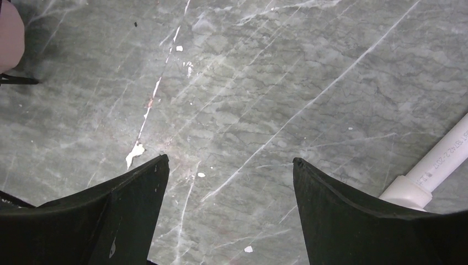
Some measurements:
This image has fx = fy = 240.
please estimate depth for the white pipe located at (408, 191)
[centimeters] Roughly is fine.
23 cm.
Work out how far left or right the white pipe located at (408, 191) is from the claw. [centimeters] Roughly is fine.
17 cm right.
